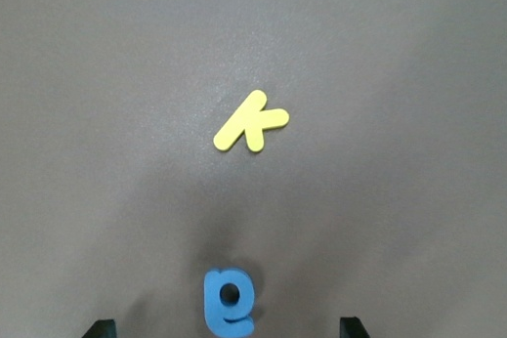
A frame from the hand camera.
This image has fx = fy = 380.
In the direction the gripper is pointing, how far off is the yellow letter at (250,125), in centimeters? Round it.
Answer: 3
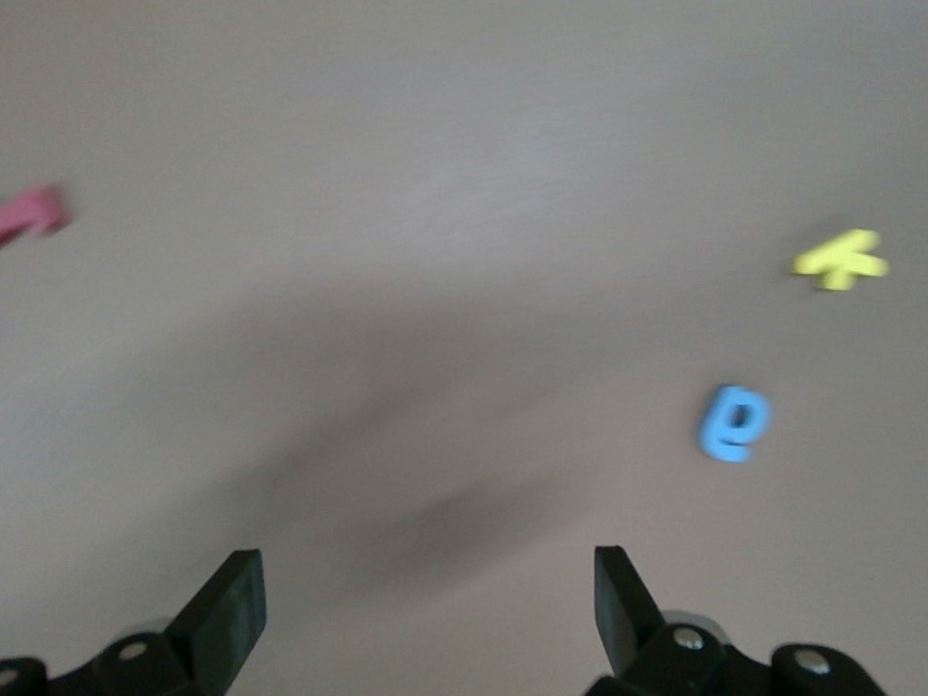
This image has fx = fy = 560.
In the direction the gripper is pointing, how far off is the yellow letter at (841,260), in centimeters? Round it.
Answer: 9
